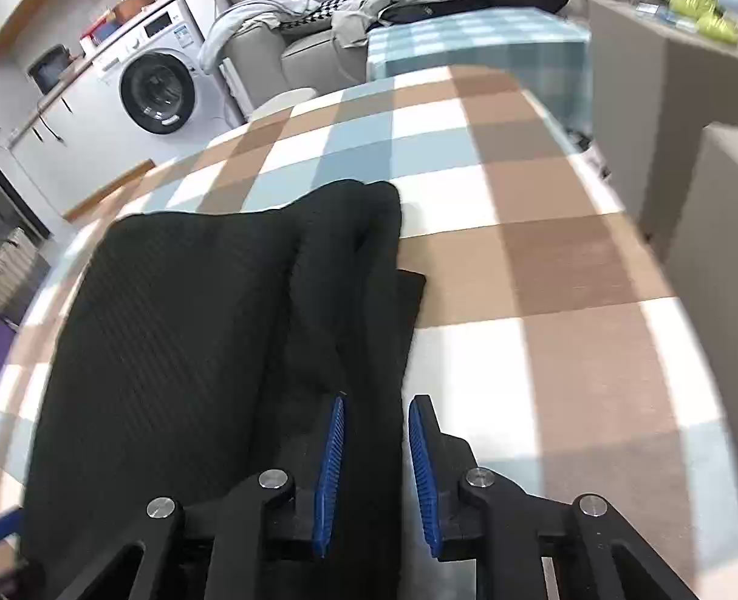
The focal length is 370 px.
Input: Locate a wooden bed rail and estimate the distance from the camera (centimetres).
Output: Not in this picture.
Input: Where in the image can you see any garment?
Output: (165, 336)
